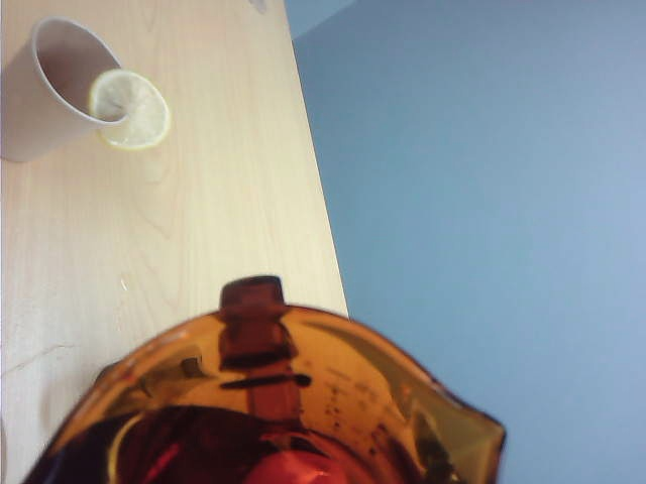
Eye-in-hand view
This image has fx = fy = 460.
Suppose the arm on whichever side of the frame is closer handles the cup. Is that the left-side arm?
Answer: Yes.
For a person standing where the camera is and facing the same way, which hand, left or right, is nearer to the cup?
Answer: Left.
